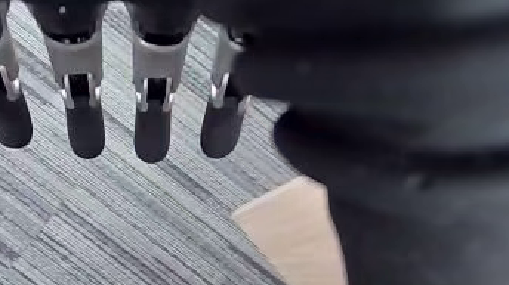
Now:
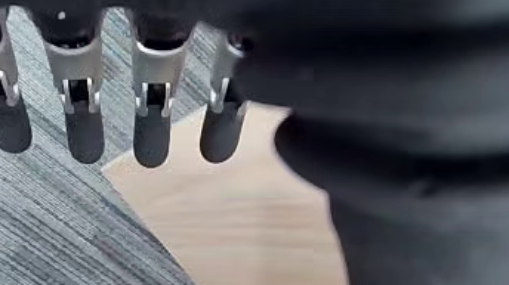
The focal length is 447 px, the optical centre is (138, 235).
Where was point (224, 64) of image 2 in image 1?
on the gripper
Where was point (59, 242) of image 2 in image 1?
out of view
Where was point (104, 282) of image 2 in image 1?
out of view
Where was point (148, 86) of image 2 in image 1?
on the gripper
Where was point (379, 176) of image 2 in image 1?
on the gripper
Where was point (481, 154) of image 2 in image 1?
on the gripper
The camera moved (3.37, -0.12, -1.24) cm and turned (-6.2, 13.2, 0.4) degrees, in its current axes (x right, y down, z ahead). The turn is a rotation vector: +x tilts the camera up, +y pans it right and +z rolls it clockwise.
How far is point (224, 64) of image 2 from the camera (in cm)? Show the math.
Same point in image 1: it moves with the camera, so can't triangulate
Estimated depth ≈ 11.0 cm
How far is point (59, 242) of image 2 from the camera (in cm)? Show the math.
Same point in image 1: out of view, so can't triangulate
Estimated depth ≈ 57.2 cm
